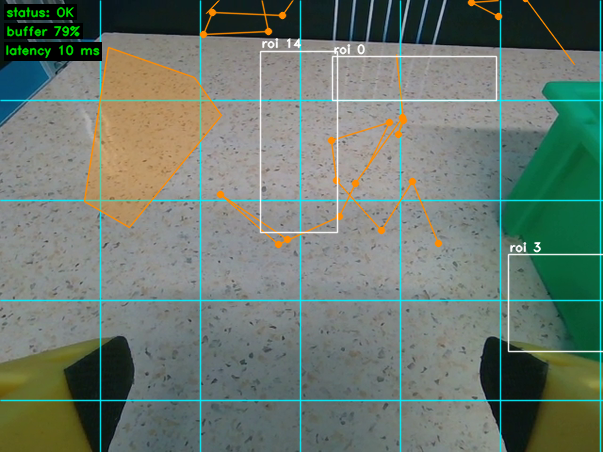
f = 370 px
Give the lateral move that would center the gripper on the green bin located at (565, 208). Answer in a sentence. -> In the left-right direction, the green bin located at (565, 208) is displaced from the claw by 125 millimeters to the right.
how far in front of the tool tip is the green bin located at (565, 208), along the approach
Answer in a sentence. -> The green bin located at (565, 208) lies ahead of the gripper tips, along the gripper axis, by 96 millimeters.
